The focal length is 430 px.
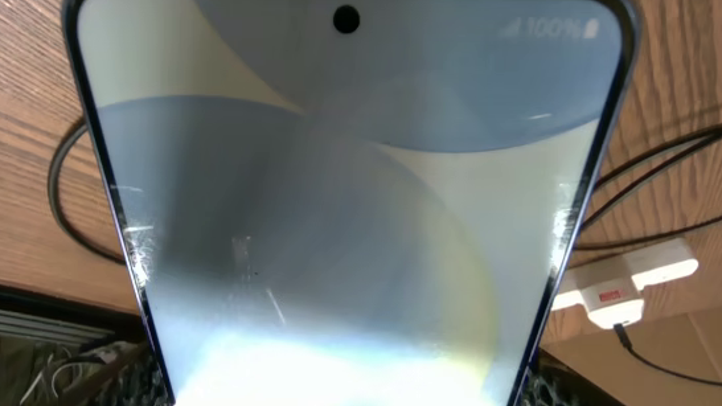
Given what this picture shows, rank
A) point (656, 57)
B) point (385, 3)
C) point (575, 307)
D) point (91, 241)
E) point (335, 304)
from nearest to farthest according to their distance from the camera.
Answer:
point (385, 3), point (335, 304), point (656, 57), point (91, 241), point (575, 307)

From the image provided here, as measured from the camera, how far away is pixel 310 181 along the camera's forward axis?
0.213ft

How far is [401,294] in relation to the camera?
74mm

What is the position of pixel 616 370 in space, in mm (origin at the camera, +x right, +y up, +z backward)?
(432, -284, -725)

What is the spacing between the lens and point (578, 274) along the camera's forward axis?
44.6 cm

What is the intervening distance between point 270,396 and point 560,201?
0.219 ft

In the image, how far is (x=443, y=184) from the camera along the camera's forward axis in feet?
0.21

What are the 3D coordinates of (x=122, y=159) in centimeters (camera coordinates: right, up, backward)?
(-3.6, 0.7, -6.4)

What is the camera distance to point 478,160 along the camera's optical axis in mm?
63

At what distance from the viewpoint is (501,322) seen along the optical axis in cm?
7.7

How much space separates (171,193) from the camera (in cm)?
6.6

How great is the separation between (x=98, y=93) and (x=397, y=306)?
5.7 cm

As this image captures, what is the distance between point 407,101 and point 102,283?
364 millimetres

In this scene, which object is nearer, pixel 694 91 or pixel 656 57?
pixel 656 57

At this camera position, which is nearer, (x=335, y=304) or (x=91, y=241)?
(x=335, y=304)

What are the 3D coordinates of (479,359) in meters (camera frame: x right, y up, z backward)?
(0.022, -0.029, -0.081)

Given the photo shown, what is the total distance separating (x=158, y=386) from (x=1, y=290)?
346mm

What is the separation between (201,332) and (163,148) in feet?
0.12

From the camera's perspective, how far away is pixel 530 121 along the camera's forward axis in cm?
6.0

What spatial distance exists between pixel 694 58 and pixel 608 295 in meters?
0.26

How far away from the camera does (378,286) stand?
0.241 feet

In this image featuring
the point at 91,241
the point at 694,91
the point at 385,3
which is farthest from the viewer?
the point at 91,241

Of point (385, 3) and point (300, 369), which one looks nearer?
point (385, 3)
